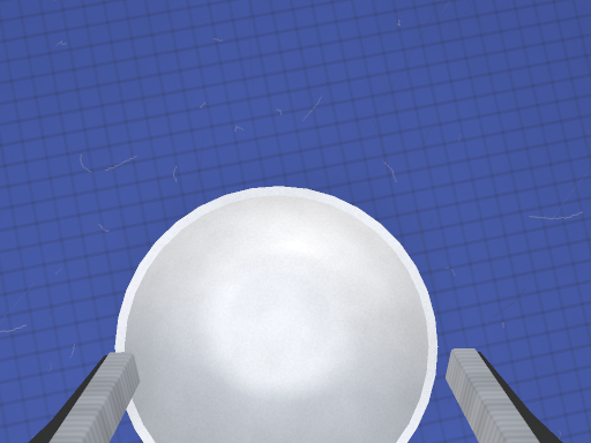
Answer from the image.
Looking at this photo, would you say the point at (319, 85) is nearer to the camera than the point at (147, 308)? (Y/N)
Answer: N
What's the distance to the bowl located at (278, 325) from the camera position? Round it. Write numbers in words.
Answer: five inches
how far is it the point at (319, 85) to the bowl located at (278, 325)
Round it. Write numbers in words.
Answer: four inches
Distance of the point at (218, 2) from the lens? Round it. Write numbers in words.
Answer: six inches
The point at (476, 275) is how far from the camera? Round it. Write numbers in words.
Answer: six inches
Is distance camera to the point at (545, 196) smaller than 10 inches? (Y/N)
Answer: Y
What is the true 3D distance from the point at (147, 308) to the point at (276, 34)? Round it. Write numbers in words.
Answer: five inches
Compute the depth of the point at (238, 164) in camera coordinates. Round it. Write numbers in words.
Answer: six inches
